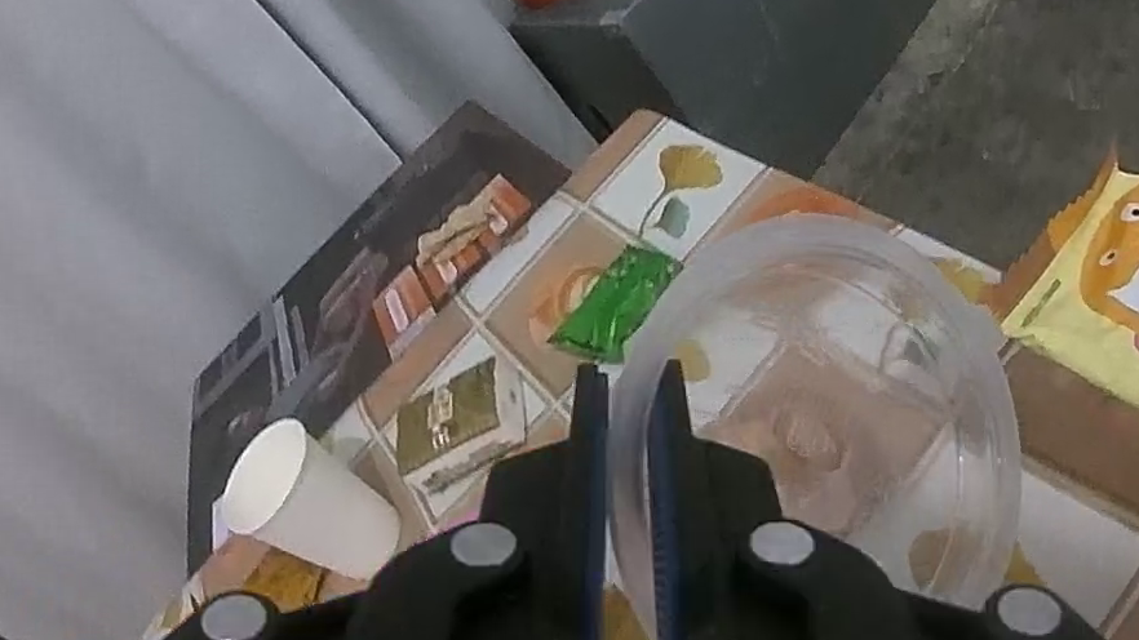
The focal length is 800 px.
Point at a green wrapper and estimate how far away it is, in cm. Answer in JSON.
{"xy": [615, 302], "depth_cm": 41.7}
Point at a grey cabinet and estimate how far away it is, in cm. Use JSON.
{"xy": [744, 3], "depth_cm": 104.7}
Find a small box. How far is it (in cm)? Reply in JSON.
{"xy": [453, 431], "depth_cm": 41.0}
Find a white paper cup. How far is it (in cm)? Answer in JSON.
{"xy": [305, 502], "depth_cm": 37.0}
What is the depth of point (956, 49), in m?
1.17
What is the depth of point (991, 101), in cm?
104.8
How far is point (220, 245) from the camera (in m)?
1.05
